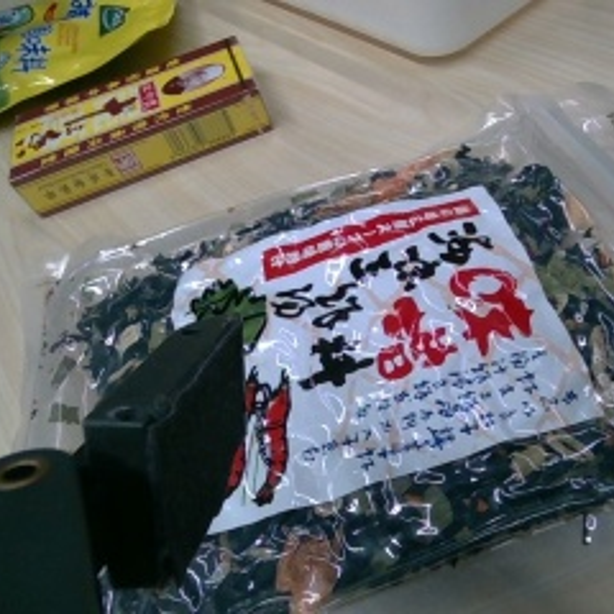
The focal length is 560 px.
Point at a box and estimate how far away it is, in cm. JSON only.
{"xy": [180, 108], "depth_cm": 25.8}
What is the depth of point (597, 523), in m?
0.138
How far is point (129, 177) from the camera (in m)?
0.266
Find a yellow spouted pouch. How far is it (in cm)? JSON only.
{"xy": [11, 55], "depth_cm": 33.3}
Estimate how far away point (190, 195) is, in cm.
25.6
